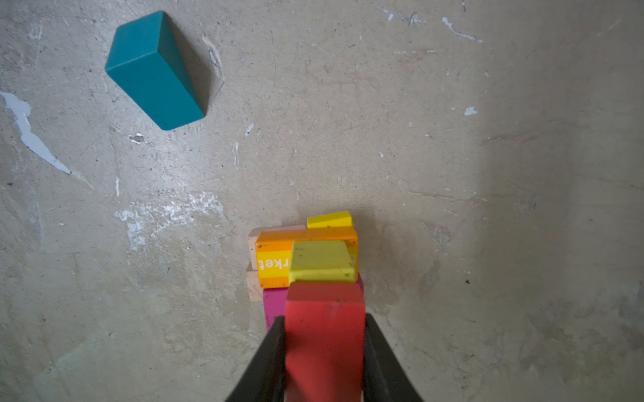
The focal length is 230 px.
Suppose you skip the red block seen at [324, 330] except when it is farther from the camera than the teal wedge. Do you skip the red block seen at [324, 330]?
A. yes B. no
A.
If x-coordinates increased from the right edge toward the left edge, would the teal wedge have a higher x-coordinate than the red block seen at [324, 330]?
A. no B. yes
B.
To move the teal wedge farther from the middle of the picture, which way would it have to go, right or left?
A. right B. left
B.
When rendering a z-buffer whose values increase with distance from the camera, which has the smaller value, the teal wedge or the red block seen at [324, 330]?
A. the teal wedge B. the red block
B.
